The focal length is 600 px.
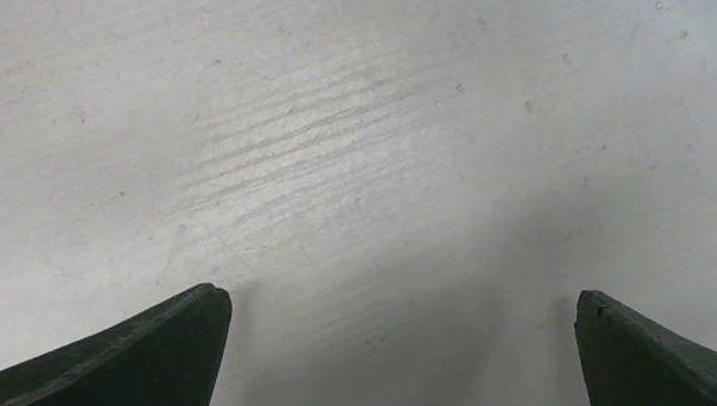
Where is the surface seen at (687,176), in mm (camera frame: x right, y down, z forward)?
(98, -8, 168)

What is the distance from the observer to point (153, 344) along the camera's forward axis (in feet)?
0.370

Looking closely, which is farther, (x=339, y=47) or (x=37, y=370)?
(x=339, y=47)

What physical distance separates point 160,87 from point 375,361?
97 millimetres

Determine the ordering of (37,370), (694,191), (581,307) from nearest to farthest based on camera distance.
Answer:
(37,370)
(581,307)
(694,191)

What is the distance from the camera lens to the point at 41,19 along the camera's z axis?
0.571ft

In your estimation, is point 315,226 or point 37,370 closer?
point 37,370

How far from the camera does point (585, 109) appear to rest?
16.9 cm

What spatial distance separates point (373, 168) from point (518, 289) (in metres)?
0.054

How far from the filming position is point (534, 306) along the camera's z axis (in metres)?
0.168

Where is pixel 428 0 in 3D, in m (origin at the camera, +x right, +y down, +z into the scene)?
(0.020, -0.058, 0.172)

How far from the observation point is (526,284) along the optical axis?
0.552 ft

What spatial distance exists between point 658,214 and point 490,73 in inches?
2.54

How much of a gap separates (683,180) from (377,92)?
0.308 feet

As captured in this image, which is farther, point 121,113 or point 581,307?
point 121,113

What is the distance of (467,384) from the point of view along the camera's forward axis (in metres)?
0.168

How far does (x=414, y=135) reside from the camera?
0.560 feet

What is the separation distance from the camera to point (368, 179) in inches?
6.71

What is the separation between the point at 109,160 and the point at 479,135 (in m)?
0.104

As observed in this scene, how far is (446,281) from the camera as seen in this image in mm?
169

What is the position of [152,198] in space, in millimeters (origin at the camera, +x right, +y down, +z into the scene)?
(-57, -1, 172)

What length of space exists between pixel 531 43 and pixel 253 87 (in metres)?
0.080

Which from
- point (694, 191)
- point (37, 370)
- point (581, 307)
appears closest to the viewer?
point (37, 370)
